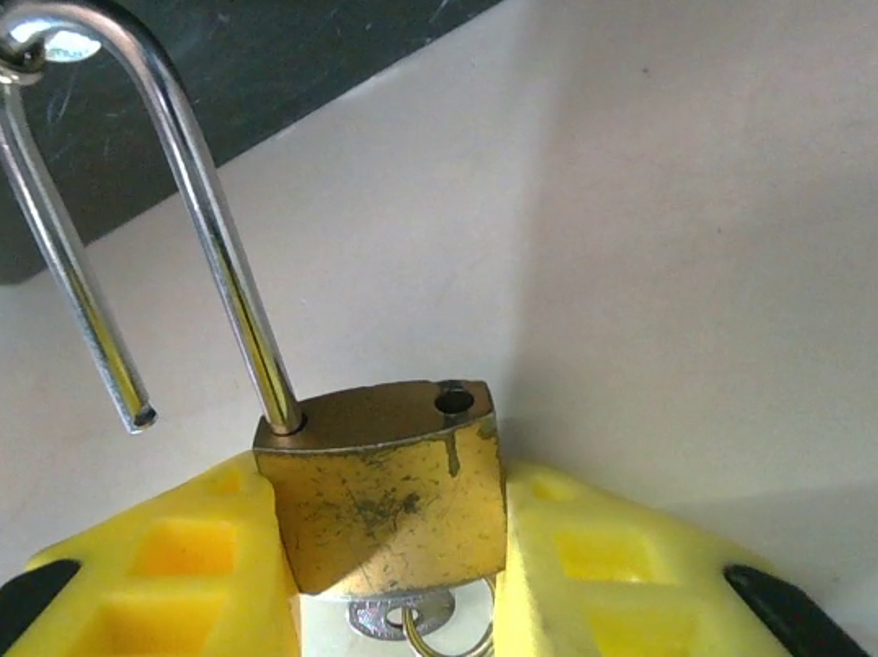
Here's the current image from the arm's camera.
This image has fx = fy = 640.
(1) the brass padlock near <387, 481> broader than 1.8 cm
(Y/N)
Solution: Y.
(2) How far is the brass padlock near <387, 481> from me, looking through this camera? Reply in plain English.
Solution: Roughly 8.0 cm.
